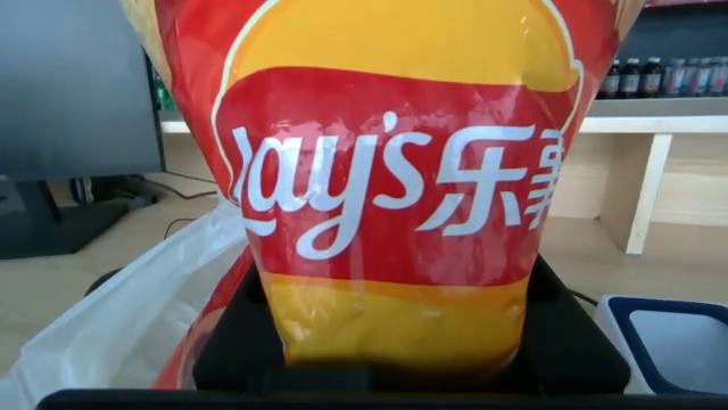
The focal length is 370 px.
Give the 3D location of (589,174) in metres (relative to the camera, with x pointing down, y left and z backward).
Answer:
(-0.042, -0.316, -0.520)

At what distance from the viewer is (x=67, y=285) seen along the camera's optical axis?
0.486m

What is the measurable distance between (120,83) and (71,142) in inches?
4.63

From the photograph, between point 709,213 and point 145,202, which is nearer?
point 709,213

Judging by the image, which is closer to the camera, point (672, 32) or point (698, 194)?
point (698, 194)

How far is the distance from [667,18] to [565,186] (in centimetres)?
177.9

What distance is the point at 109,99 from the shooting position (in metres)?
0.531

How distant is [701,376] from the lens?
0.906 ft

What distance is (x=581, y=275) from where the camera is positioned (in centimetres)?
41.8

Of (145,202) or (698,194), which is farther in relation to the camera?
(145,202)

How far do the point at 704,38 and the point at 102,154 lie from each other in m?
2.330

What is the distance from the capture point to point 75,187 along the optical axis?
2.328 ft

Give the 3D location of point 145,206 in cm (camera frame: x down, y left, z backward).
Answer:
(0.3, 41.8, -70.4)

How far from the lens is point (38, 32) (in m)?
0.515

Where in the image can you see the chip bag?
[387, 183]

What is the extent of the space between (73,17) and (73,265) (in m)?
0.349

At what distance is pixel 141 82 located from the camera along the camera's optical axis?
527 mm

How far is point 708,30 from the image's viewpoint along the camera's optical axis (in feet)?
5.443
